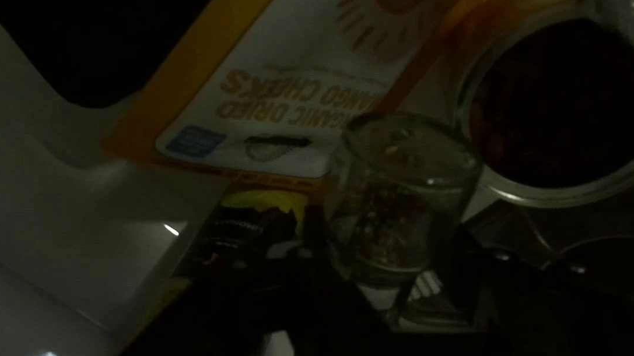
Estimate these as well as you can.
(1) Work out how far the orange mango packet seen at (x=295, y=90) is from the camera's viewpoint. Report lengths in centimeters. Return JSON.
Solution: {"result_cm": 18.5}
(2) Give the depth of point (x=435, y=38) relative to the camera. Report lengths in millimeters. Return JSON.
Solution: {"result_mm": 203}
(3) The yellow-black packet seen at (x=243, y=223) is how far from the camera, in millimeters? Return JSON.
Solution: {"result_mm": 218}
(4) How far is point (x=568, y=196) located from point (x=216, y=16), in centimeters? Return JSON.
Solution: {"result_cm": 16.3}
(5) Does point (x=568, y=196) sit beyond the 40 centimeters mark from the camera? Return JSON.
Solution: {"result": false}
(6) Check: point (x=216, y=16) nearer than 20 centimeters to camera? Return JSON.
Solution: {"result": true}
